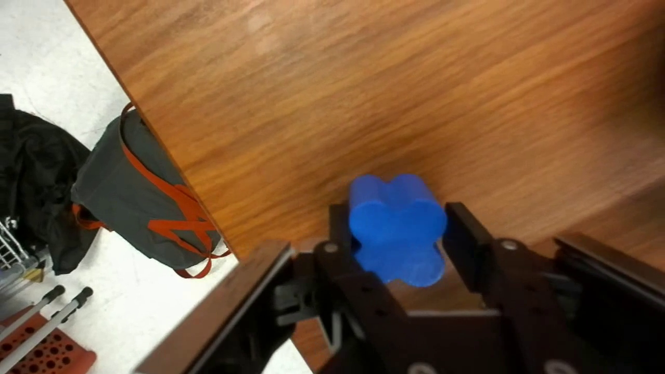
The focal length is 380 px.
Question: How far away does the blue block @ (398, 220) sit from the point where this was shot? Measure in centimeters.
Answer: 14.6 centimeters

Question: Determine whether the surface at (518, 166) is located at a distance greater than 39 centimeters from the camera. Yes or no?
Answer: no

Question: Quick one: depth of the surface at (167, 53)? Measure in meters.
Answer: 0.172 meters

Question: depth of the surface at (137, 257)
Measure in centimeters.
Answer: 101.8 centimeters

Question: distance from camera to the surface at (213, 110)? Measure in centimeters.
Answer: 17.8 centimeters

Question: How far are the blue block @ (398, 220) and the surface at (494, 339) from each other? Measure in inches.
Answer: 2.5 inches

